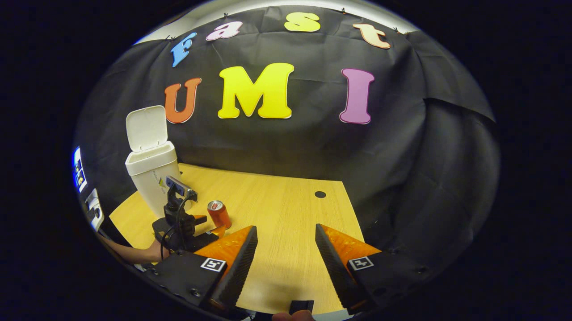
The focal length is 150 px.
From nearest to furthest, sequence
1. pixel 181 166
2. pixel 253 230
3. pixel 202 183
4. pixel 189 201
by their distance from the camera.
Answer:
pixel 253 230
pixel 189 201
pixel 202 183
pixel 181 166

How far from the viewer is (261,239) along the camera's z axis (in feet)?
1.261

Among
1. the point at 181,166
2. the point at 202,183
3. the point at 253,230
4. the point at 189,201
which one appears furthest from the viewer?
the point at 181,166

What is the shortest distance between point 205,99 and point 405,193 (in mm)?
1206

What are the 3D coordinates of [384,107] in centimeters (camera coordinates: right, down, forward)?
(45.1, -29.9, 49.5)

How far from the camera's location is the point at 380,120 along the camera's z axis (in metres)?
0.525

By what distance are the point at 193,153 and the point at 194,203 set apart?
361mm

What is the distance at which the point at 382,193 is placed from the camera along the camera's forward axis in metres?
0.697

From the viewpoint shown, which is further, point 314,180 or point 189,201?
point 314,180

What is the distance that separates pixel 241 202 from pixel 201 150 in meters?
0.411

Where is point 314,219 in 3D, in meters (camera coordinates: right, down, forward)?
(0.102, 0.224, 0.478)

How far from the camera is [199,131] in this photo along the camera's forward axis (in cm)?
62.4

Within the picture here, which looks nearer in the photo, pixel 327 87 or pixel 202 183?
pixel 327 87

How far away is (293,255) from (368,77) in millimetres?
821

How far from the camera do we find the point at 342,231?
1.359 ft

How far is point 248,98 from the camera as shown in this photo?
21.01 inches

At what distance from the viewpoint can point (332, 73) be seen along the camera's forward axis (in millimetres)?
463

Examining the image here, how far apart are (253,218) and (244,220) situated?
0.033 metres

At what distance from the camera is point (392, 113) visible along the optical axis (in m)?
0.502

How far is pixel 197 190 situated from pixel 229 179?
0.183 metres

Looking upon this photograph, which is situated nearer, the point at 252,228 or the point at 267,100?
the point at 252,228

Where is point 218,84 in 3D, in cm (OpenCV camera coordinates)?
(-32.2, -42.8, 51.8)

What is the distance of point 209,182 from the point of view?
65.8 centimetres
